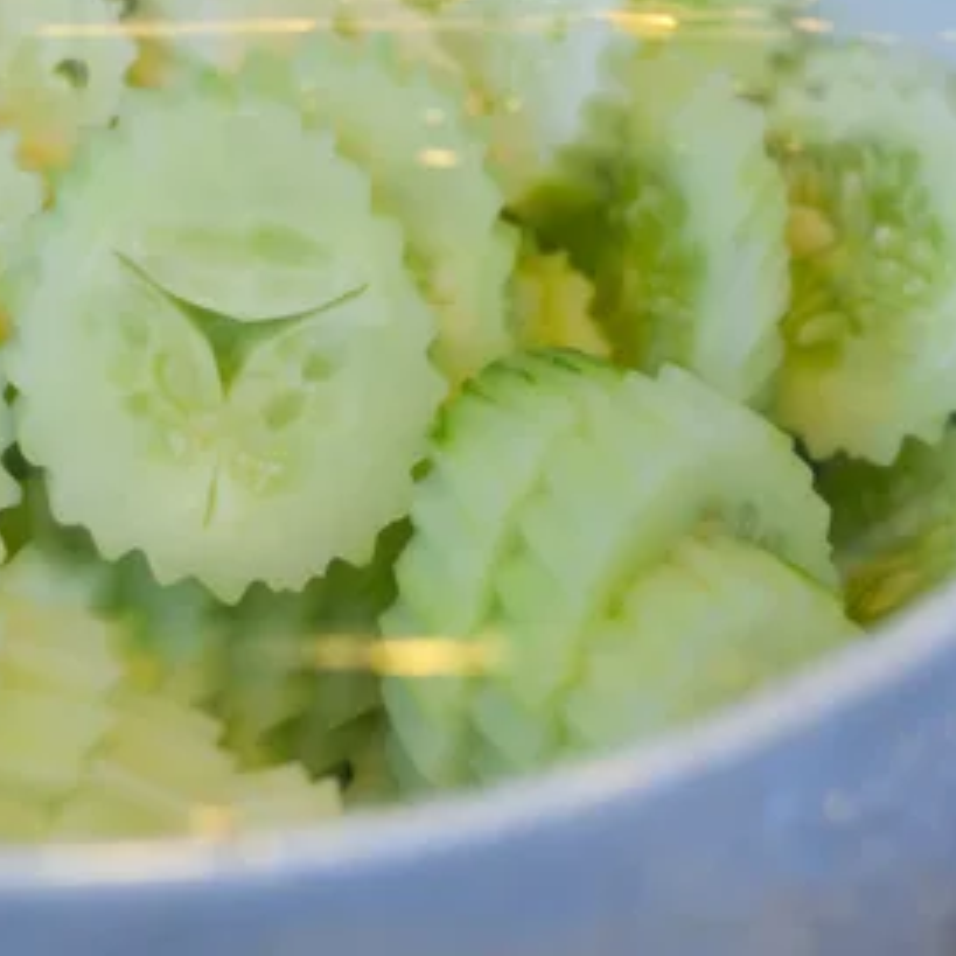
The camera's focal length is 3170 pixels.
[request] How wide does the cucumber slice at (222, 348) measure?
[reply] 1.7 inches
